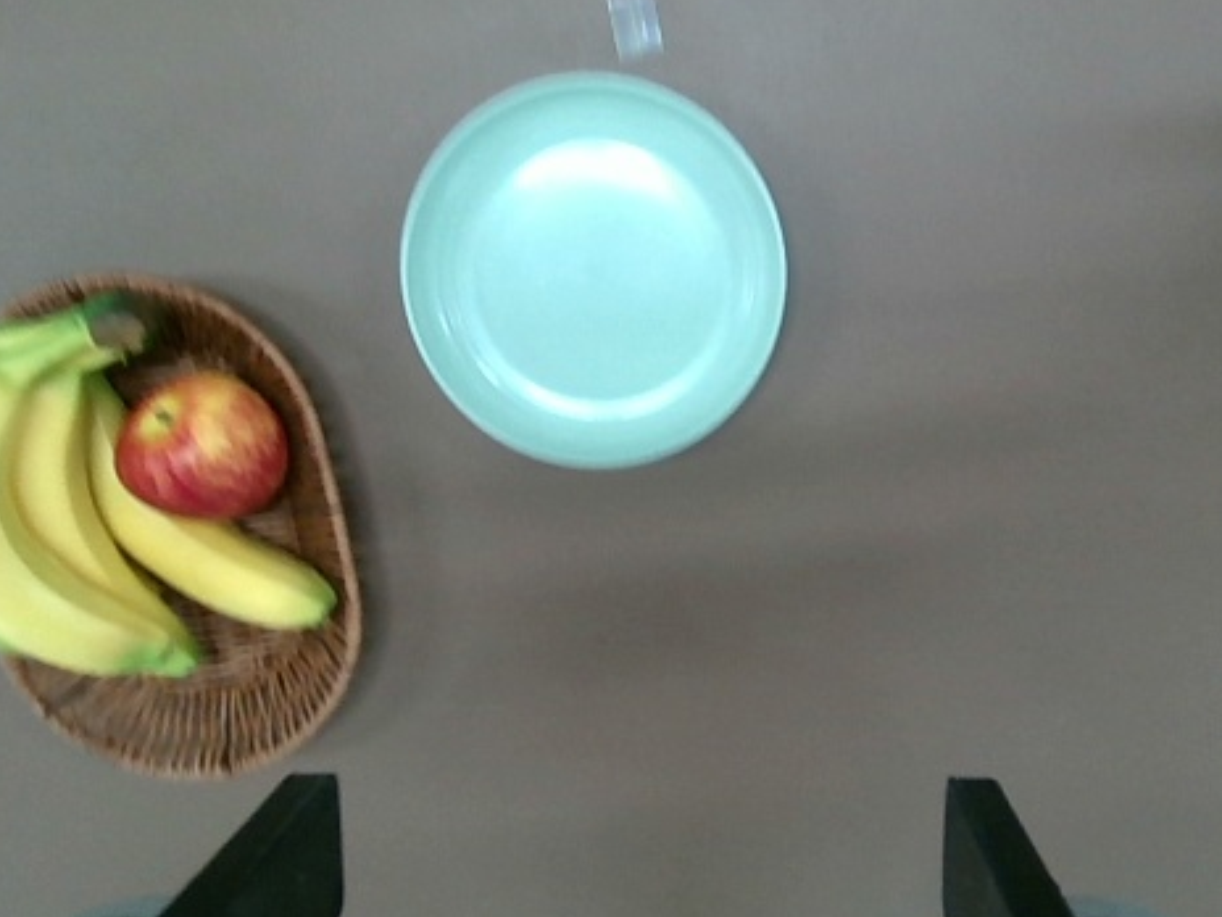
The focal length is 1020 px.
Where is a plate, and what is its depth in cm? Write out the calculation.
Position in the image: (593, 243)
Opposite edges: (593, 75), (593, 467)
Apparent span = 467 - 75 = 392 px
Physical span ~ 20.1 cm
Distance from the camera = focal length * physical span / apparent span = 1020 * 20.1 / 392 = 52.3 cm
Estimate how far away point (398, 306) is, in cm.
55.0
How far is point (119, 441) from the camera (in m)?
0.510
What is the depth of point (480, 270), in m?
0.538
